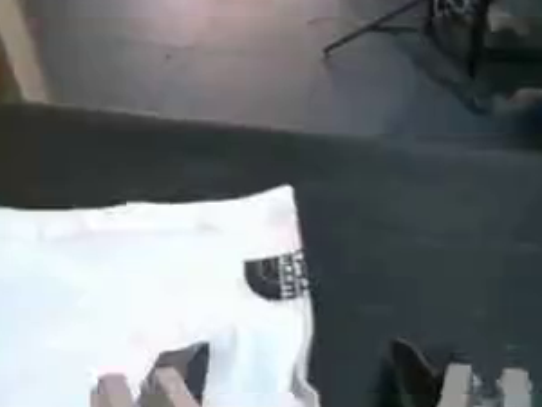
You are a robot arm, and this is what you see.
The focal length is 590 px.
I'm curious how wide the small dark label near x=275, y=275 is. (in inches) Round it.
My estimate is 1 in.
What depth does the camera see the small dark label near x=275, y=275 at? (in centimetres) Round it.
I'd estimate 26 cm.
